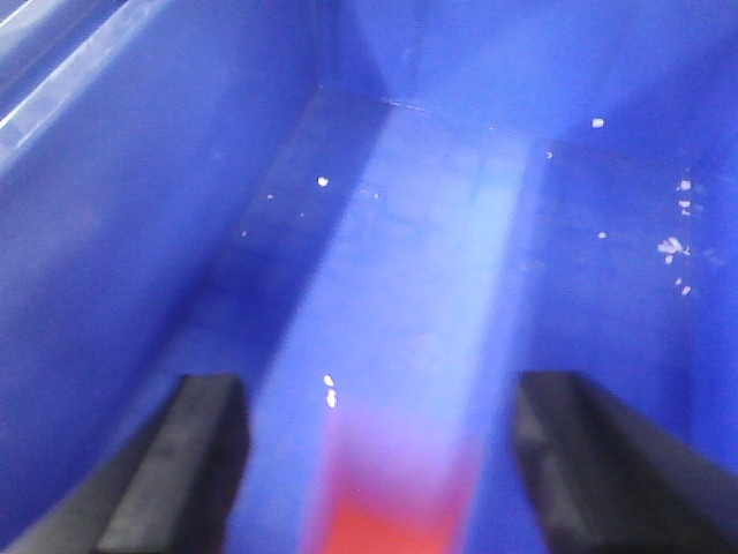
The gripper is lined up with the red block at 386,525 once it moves 1 cm right and 16 cm down.
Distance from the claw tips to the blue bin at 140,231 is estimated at 22 cm.
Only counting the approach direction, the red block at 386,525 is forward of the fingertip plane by 12 cm.
